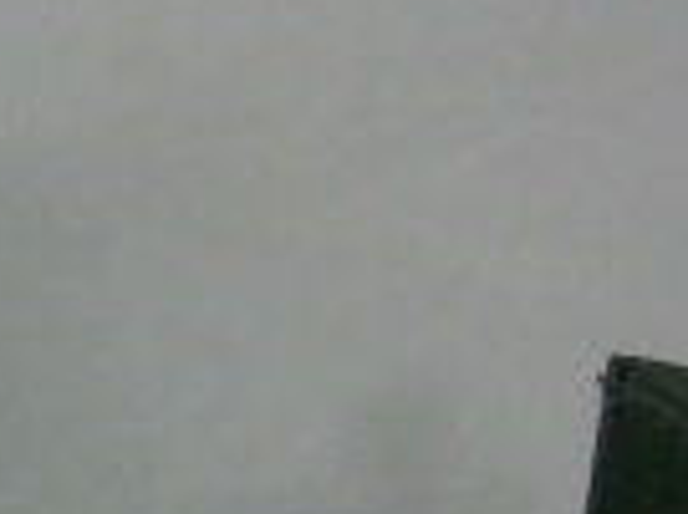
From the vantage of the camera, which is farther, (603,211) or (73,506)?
(603,211)

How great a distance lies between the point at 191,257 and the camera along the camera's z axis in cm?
14.8

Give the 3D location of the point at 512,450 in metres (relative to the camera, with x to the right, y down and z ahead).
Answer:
(0.020, 0.024, 0.144)

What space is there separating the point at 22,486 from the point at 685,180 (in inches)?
4.47

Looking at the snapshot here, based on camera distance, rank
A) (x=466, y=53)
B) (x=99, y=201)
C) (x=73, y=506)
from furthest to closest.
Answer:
(x=466, y=53) > (x=99, y=201) > (x=73, y=506)

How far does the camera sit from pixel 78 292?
0.138m

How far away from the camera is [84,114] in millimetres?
157

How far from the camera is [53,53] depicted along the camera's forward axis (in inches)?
6.42

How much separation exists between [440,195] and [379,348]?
3.0 cm

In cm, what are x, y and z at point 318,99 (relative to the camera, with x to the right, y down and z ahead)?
(-0.5, -2.4, 17.3)

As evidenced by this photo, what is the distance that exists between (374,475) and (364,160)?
2.03 inches

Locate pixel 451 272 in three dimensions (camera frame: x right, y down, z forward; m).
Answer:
(0.014, 0.002, 0.159)

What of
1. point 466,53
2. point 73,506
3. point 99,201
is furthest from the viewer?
point 466,53

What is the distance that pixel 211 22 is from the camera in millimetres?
177

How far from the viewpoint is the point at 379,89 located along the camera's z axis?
0.584 feet

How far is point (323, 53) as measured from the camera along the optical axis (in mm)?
179

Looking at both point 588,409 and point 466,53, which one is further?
point 466,53

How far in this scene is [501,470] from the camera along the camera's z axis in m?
0.141

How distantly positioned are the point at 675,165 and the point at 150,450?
9.9cm

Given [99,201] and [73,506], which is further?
[99,201]

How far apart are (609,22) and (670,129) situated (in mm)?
24

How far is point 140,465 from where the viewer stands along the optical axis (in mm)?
126

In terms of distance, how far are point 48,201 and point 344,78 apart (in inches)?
2.10
